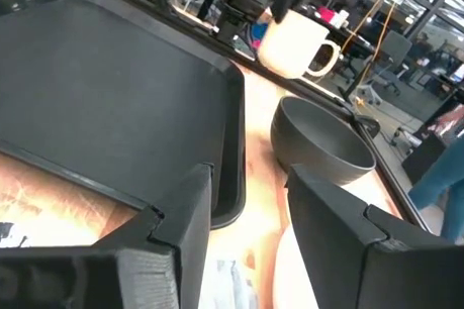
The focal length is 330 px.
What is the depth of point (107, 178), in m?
0.288
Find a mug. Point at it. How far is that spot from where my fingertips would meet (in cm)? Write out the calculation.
Where the fingertips would meet: pixel (256, 183), depth ≈ 10.9 cm
Mug: pixel (295, 43), depth ≈ 49.2 cm
Ahead = object depth − fingertip depth = 49.2 − 10.9 = 38.3 cm
Right of the fingertips ≈ 9.6 cm
Down from the fingertips ≈ -14.3 cm
Straight-line distance = √(ahead² + right² + down²) = √(38.3² + 9.6² + (-14.3)²) = 42.0 cm
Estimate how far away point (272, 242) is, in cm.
33.0
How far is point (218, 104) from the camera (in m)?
0.522
